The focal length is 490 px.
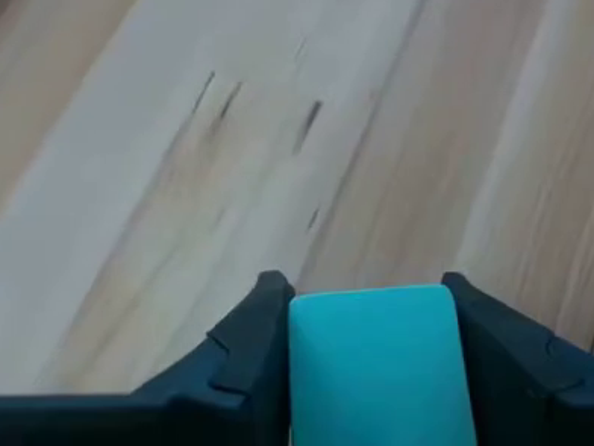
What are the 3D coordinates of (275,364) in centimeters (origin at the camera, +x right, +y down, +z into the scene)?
(-0.3, 2.1, 7.3)

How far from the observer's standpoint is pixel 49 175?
15.7 centimetres

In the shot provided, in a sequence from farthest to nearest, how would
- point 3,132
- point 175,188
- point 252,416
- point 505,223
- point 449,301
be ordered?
1. point 3,132
2. point 175,188
3. point 505,223
4. point 449,301
5. point 252,416

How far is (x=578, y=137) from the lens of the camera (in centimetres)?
12.1

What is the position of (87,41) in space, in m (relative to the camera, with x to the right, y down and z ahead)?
(-0.074, -0.064, 0.173)

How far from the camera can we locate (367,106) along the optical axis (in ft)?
0.454

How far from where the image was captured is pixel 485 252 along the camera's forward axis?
11.7cm

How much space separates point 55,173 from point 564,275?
0.148 metres

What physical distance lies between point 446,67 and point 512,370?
9.6cm

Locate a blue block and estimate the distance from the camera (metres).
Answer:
(382, 376), 0.082 metres

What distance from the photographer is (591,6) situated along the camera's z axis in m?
0.132

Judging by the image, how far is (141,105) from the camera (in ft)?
0.518

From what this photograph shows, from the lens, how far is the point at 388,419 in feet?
0.262

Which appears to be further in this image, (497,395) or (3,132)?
(3,132)

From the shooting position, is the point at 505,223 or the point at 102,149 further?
the point at 102,149

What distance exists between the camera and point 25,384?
0.441 feet

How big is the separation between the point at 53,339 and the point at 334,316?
90 millimetres
